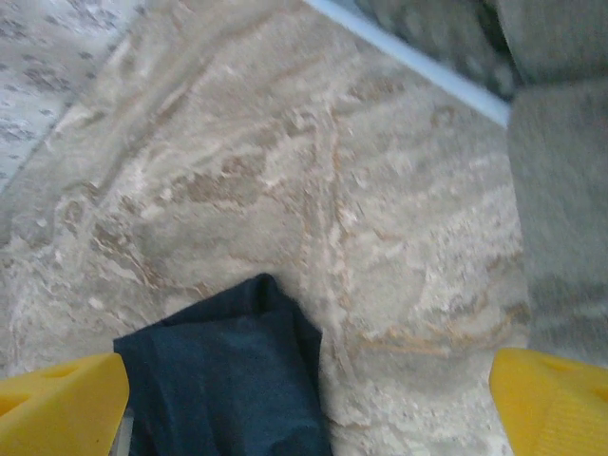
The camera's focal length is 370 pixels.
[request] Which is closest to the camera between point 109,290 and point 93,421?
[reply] point 93,421
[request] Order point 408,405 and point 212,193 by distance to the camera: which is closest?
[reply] point 408,405
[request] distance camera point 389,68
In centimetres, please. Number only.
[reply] 23.9
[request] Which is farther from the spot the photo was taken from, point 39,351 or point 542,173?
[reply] point 39,351
